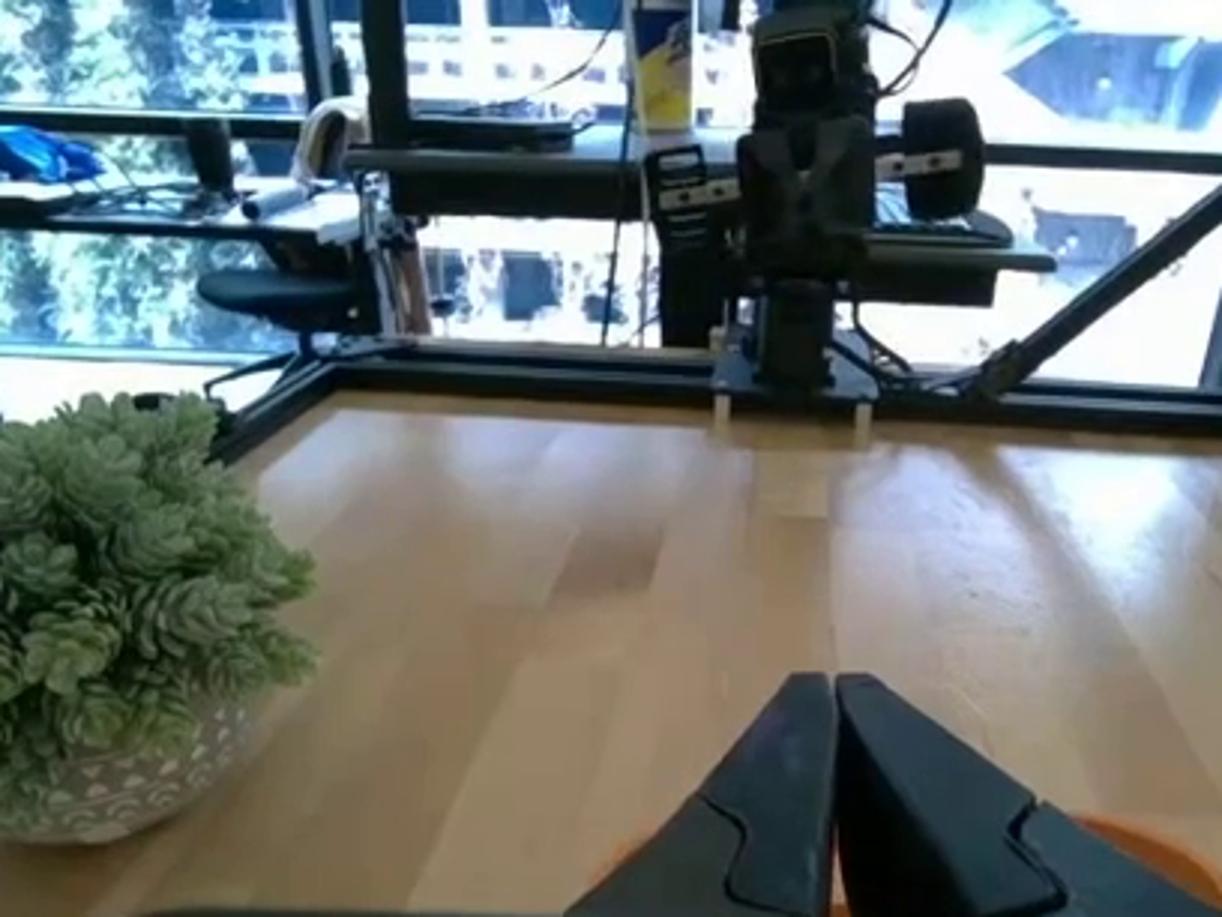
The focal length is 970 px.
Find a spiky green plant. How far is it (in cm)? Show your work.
Pixel: (10, 612)
Opposite edges: (29, 424), (29, 816)
Apparent span = 816 - 424 = 392 px
Physical span ~ 11.0 cm
Distance from the camera = focal length * physical span / apparent span = 970 * 11.0 / 392 = 27.2 cm
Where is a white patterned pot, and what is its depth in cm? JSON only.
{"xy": [118, 792], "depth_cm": 29.3}
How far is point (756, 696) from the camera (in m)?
0.409
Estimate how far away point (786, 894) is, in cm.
6.0
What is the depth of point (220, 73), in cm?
293.9
